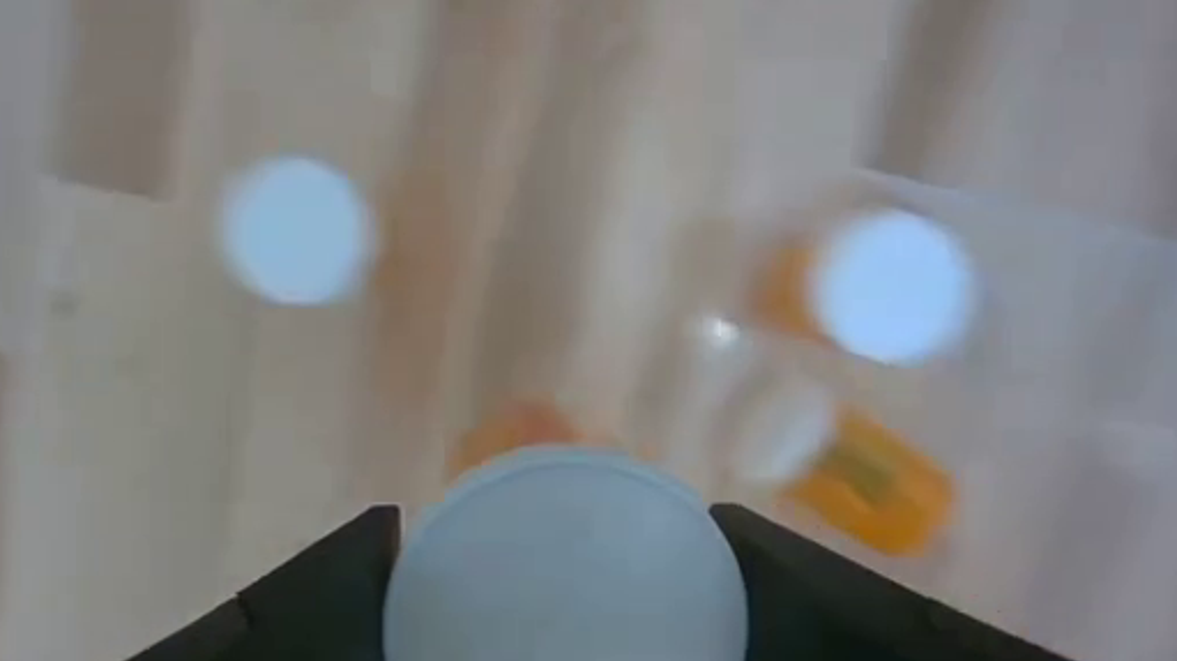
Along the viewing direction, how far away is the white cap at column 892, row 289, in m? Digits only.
0.225
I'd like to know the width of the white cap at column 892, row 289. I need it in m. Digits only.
0.049
